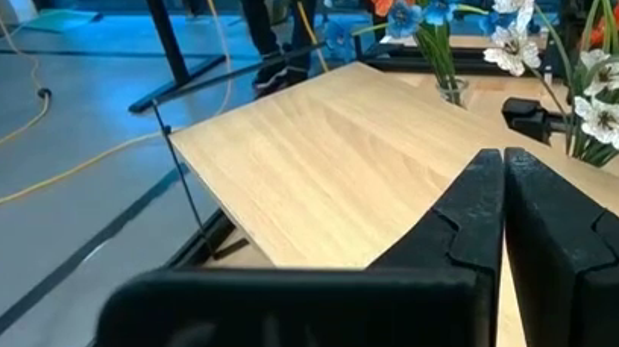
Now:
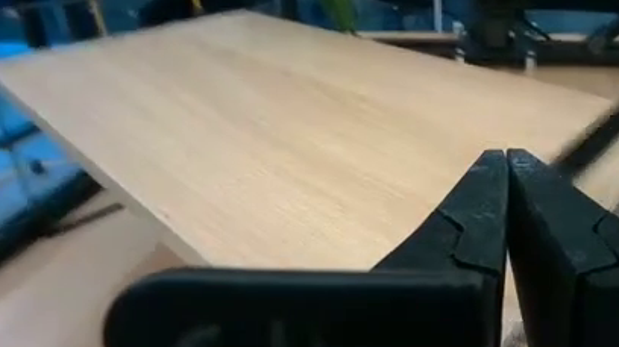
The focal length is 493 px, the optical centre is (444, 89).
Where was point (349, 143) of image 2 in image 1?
hidden
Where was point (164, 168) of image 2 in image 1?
hidden
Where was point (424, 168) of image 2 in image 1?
hidden
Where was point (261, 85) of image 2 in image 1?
[386, 175]
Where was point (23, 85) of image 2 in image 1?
[203, 164]
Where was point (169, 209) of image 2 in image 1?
hidden
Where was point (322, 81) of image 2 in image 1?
[436, 172]
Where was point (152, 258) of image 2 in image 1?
hidden
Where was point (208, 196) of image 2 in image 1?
hidden
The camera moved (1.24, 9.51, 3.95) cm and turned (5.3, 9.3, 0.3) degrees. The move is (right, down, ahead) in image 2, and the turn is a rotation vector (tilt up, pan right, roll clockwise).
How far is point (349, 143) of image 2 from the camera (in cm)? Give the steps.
Match in image 1: hidden, so can't triangulate
Depth by eye ≈ 21.8 cm
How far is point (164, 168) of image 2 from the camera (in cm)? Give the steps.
Match in image 1: hidden, so can't triangulate
Depth by eye ≈ 20.4 cm
